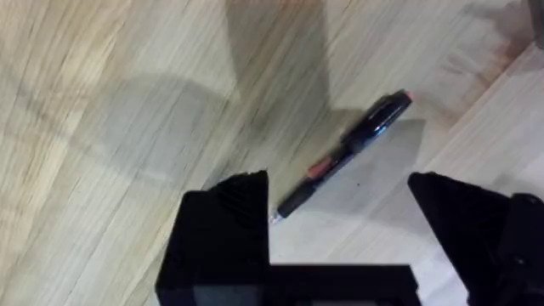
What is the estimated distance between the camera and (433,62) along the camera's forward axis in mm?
210

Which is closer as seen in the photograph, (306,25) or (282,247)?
(306,25)

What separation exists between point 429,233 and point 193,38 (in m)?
0.26

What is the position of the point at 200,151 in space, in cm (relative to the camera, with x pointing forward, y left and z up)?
(22.1, 4.9, 0.3)

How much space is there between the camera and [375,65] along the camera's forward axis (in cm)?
20.6

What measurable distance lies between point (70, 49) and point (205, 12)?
0.267ft

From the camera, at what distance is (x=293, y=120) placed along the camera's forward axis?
0.22 m

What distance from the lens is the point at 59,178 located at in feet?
0.71

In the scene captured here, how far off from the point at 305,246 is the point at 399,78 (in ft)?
0.52

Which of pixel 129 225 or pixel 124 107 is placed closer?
pixel 124 107

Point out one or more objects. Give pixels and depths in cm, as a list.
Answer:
- black pen [345, 157]: 22.9 cm

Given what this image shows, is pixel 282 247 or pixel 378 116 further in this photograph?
pixel 282 247

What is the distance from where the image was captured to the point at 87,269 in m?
0.26

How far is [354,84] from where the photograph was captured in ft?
0.69

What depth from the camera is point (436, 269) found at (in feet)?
1.04

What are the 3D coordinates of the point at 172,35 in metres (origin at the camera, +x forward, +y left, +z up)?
(0.182, 0.057, 0.071)

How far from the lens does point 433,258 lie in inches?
12.10

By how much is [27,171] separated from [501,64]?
0.34m
